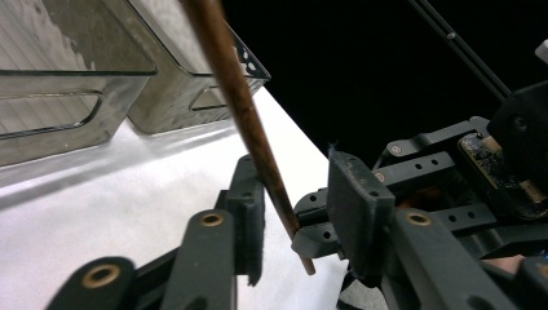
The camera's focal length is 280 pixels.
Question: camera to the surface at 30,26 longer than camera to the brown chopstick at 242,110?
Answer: Yes.

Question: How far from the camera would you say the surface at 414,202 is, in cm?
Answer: About 16.4 centimetres.

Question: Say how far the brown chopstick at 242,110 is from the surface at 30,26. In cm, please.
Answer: About 27.1 centimetres.

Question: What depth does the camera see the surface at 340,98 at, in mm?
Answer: About 1058 millimetres.

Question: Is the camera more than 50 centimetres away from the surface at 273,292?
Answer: No.

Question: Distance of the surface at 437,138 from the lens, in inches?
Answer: About 5.9 inches.

